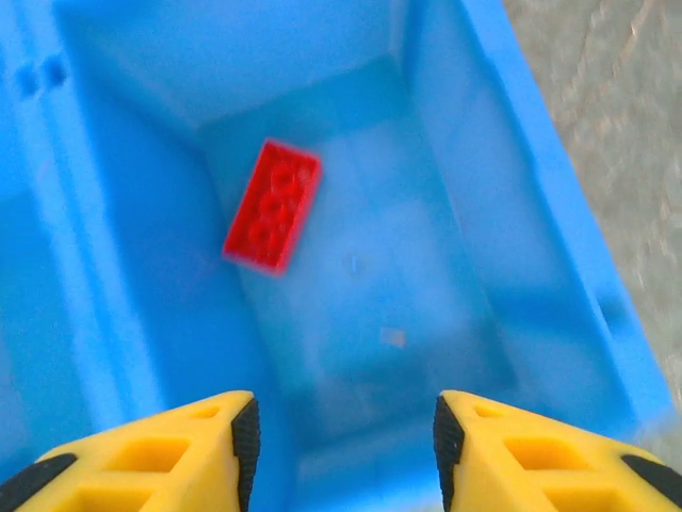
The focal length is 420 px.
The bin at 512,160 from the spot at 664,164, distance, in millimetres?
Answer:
153 millimetres
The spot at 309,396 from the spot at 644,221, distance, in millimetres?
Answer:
209 millimetres
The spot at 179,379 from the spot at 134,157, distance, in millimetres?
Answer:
89 millimetres
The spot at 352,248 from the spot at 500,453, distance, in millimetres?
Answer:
179 millimetres
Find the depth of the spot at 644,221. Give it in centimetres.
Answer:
23 centimetres
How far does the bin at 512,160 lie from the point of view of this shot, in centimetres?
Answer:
14 centimetres
